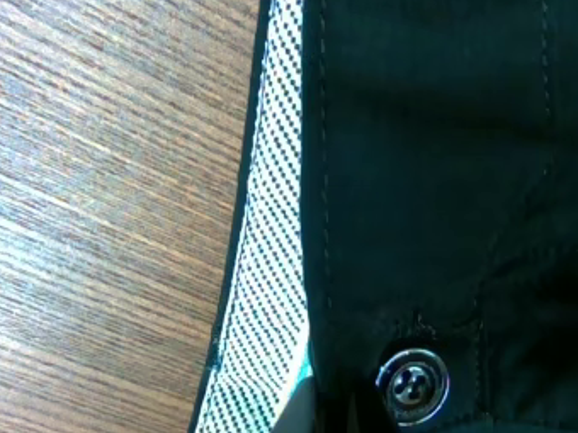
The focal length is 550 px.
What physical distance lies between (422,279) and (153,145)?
0.06m

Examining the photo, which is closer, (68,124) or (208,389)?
(68,124)

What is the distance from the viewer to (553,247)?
11.9 centimetres

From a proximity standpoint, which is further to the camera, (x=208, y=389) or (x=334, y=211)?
(x=208, y=389)

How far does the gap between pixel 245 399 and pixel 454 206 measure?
2.51 inches

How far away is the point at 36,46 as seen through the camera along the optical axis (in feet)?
0.35

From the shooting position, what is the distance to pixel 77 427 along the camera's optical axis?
0.14 metres

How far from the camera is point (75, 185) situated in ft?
0.38

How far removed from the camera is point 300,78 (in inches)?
4.09

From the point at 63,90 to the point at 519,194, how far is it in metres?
0.10

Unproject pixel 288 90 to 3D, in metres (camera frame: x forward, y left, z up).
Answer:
(0.105, 0.000, 0.024)

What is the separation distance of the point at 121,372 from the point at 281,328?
4.2 centimetres

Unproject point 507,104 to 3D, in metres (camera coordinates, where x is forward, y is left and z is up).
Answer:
(0.108, -0.044, 0.023)

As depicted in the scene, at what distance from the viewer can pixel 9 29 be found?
4.20 inches

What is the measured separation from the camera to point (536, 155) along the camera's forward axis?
11.2cm

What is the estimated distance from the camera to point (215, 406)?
13.2 centimetres

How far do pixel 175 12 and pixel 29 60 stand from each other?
2.9 cm

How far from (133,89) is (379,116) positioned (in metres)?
0.05

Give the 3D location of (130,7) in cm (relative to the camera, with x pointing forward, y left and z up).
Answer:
(10.5, 2.9, 3.9)

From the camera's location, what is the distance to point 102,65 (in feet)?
0.36

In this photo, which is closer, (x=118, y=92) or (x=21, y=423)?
(x=118, y=92)
